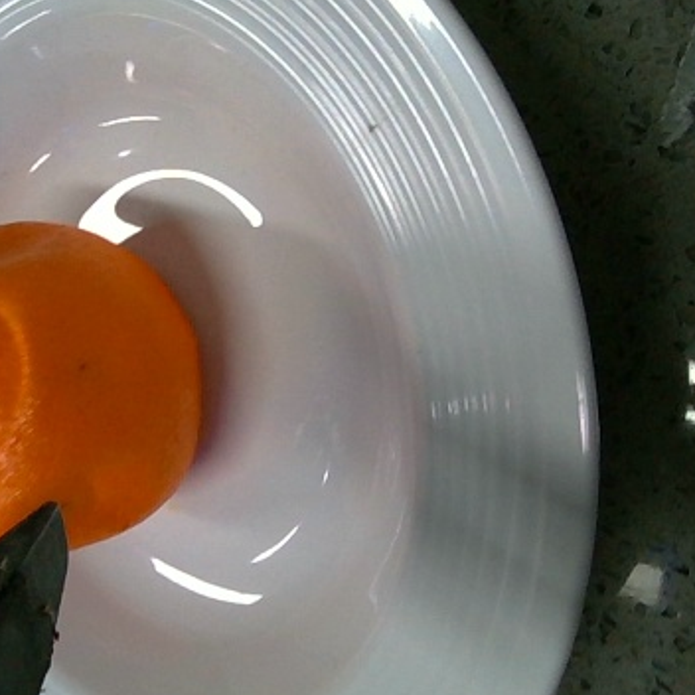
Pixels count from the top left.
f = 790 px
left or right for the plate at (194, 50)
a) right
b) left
b)

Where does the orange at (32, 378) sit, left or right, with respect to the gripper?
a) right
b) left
b)

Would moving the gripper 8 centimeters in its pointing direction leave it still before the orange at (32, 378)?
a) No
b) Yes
a)

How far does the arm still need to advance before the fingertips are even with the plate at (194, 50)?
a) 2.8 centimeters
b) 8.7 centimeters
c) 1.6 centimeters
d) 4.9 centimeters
b)

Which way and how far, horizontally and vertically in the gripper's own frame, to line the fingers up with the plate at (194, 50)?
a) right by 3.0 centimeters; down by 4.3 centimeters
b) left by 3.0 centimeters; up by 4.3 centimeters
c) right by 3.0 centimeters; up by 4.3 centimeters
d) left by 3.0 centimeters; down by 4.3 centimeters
b)

